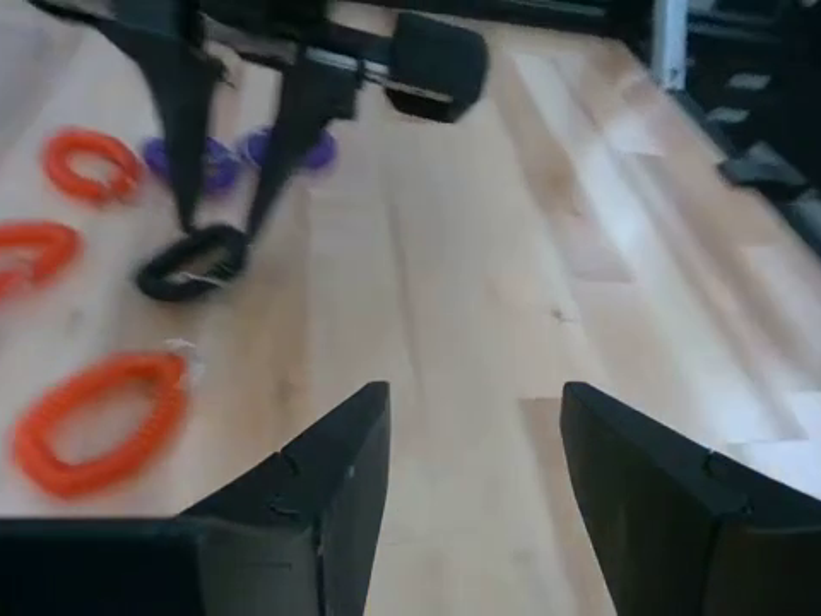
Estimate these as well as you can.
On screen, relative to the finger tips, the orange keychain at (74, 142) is higher.
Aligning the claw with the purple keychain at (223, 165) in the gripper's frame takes 12.8 cm to the left and 2.7 cm up.
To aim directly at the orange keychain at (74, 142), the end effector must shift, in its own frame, up.
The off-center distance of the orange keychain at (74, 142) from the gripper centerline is 20.6 cm to the left.
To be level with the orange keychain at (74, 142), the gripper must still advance 21.7 cm.
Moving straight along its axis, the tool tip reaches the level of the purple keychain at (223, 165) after 22.6 cm.
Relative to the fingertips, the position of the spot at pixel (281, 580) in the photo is lower.
